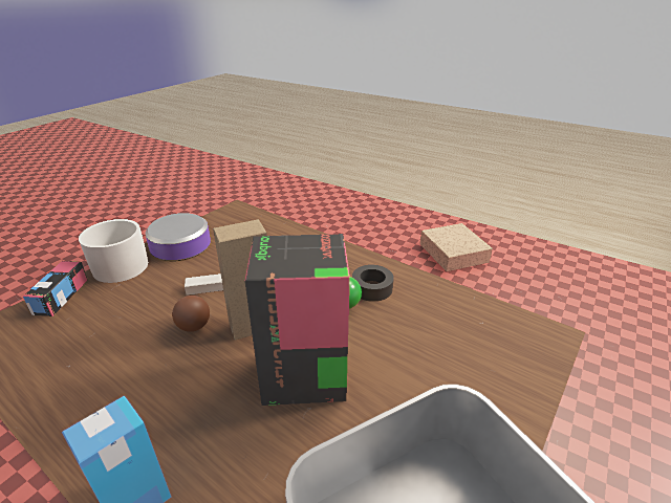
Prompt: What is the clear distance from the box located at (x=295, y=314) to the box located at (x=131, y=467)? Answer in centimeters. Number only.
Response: 10

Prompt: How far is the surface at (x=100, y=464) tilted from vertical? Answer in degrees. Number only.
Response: 0

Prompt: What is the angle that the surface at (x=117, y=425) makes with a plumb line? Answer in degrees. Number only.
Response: 90

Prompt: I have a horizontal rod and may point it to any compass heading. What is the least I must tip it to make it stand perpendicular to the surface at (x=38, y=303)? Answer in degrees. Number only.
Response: 0

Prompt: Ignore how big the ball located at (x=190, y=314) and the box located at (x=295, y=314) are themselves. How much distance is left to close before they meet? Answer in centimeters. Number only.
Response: 8

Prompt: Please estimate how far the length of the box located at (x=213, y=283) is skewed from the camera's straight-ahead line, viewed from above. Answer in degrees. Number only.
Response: 77

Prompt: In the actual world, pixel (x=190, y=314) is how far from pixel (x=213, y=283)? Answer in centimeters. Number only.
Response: 8

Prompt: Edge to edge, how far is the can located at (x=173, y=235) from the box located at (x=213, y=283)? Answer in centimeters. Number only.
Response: 6

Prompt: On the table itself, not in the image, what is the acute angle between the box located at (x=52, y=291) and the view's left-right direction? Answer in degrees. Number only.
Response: 85

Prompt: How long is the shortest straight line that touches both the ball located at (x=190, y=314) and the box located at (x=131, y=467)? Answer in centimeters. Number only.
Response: 15

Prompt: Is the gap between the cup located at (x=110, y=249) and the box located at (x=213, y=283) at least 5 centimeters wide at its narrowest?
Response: yes

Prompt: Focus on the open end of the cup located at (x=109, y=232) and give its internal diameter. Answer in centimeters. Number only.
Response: 6

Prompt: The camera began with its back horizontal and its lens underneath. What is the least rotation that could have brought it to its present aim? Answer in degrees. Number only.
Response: 57

